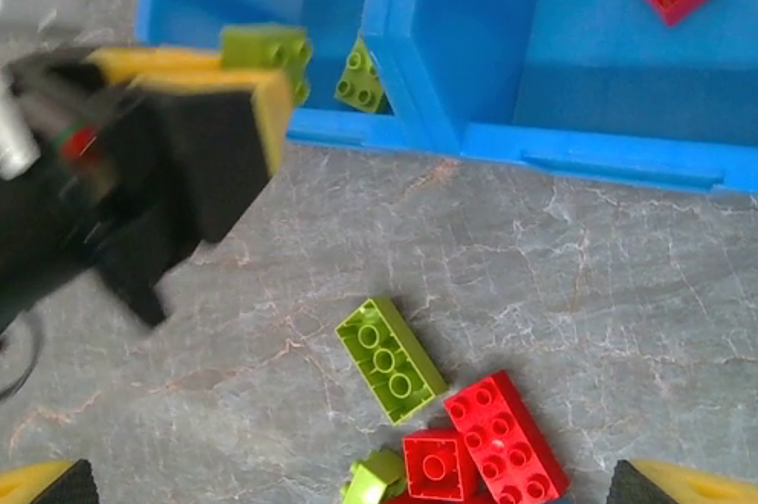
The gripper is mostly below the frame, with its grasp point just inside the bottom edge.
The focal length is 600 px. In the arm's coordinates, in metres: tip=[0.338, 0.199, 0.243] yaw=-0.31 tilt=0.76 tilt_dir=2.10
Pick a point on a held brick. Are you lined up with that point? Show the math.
Held brick: pixel (266, 49)
Going straight down, the gripper lands at: (630, 347)
Gap right in the image ≈ -0.100 m
Gap up in the image ≈ 0.120 m
Image right, in the arm's axes = (cos(yaw), sin(yaw)) = (cos(-0.31), sin(-0.31)) = (0.952, -0.305)
Image up, in the arm's axes = (-sin(yaw), cos(yaw)) = (0.305, 0.952)
Move = gap right × image right + gap up × image up = -0.100 × (0.952, -0.305) + 0.120 × (0.305, 0.952) = (-0.059, 0.145) m
Goal = tip + move = (0.338, 0.199) + (-0.059, 0.145) = (0.279, 0.344) m
Length of the move = √((-0.059)² + 0.145²) = 0.157 m
Lined up (within 0.02 m)? 0.157 ≥ 0.02, so no
